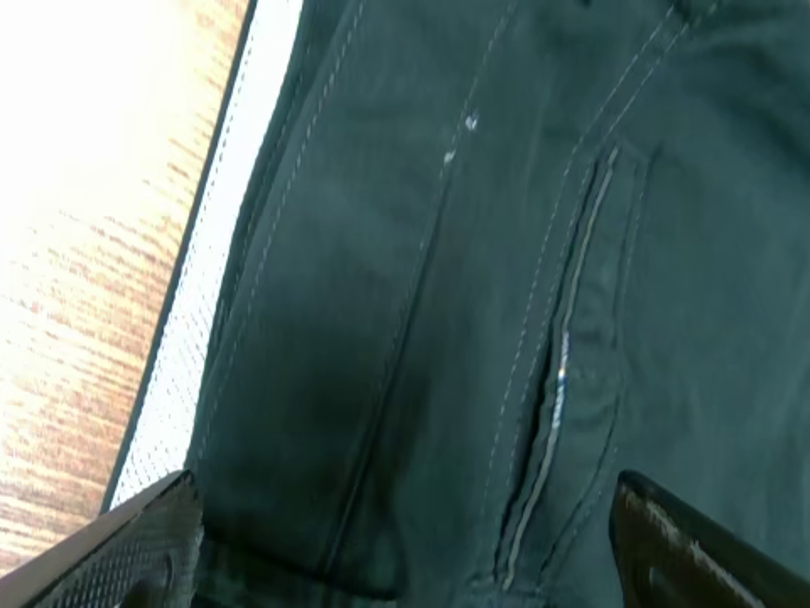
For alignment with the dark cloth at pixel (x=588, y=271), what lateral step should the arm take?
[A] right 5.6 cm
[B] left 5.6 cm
[A] right 5.6 cm
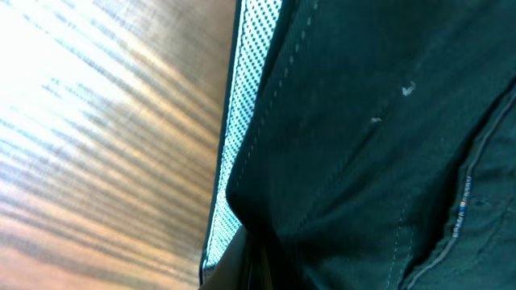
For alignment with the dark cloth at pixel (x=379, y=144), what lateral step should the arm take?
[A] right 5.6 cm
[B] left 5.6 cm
[A] right 5.6 cm
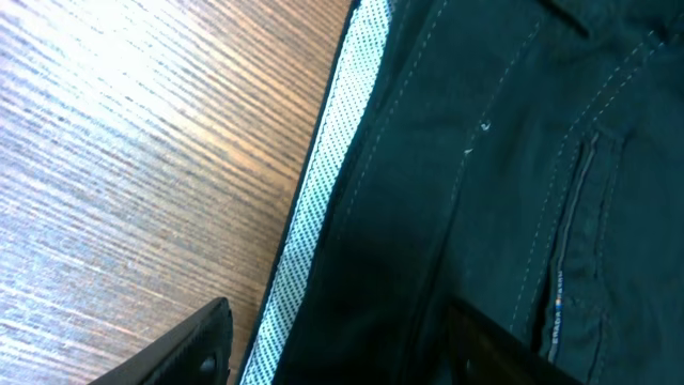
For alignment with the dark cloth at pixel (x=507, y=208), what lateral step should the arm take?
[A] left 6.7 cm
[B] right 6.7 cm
[B] right 6.7 cm
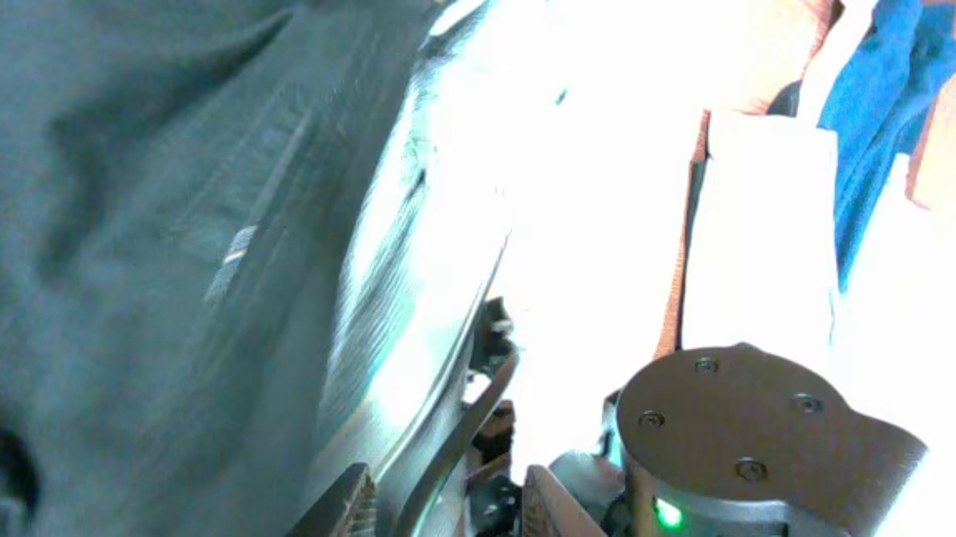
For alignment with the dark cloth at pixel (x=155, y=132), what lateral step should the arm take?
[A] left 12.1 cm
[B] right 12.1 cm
[A] left 12.1 cm
